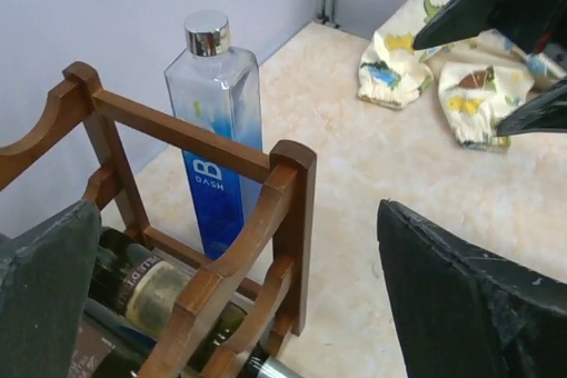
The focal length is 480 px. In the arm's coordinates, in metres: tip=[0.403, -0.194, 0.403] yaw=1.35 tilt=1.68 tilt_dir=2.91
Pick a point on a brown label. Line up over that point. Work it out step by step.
Brown label: pixel (92, 346)
Going straight down, the gripper lands: below the image
Offset right in the image ≈ -0.122 m
Offset up in the image ≈ 0.051 m
Image right, in the arm's axes = (cos(yaw), sin(yaw)) = (cos(1.35), sin(1.35)) = (0.219, 0.976)
Image up, in the arm's axes = (-sin(yaw), cos(yaw)) = (-0.976, 0.219)
Move = offset right · image right + offset up · image up = -0.122 · (0.219, 0.976) + 0.051 · (-0.976, 0.219) = (-0.076, -0.108) m
New position = tip + move = (0.403, -0.194) + (-0.076, -0.108) = (0.327, -0.302) m
Length of the move = √((-0.076)² + (-0.108)²) = 0.132 m
Lined up before the move (within 0.02 m)? 0.132 ≥ 0.02, so no
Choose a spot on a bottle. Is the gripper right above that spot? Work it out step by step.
Bottle: pixel (210, 76)
Going straight down, the gripper lands: below the image
Offset right in the image ≈ -0.032 m
Offset up in the image ≈ 0.214 m
Image right, in the arm's axes = (cos(yaw), sin(yaw)) = (cos(1.35), sin(1.35)) = (0.219, 0.976)
Image up, in the arm's axes = (-sin(yaw), cos(yaw)) = (-0.976, 0.219)
Move = offset right · image right + offset up · image up = -0.032 · (0.219, 0.976) + 0.214 · (-0.976, 0.219) = (-0.216, 0.016) m
New position = tip + move = (0.403, -0.194) + (-0.216, 0.016) = (0.187, -0.178) m
Length of the move = √((-0.216)² + 0.016²) = 0.217 m
Lined up (within 0.02 m)? 0.217 ≥ 0.02, so no
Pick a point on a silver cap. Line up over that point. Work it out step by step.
Silver cap: pixel (207, 22)
Going straight down, the gripper lands: below the image
Offset right in the image ≈ -0.030 m
Offset up in the image ≈ 0.235 m
Image right, in the arm's axes = (cos(yaw), sin(yaw)) = (cos(1.35), sin(1.35)) = (0.219, 0.976)
Image up, in the arm's axes = (-sin(yaw), cos(yaw)) = (-0.976, 0.219)
Move = offset right · image right + offset up · image up = -0.030 · (0.219, 0.976) + 0.235 · (-0.976, 0.219) = (-0.236, 0.022) m
New position = tip + move = (0.403, -0.194) + (-0.236, 0.022) = (0.167, -0.172) m
Length of the move = √((-0.236)² + 0.022²) = 0.237 m
Lined up before the move (within 0.02 m)? 0.237 ≥ 0.02, so no
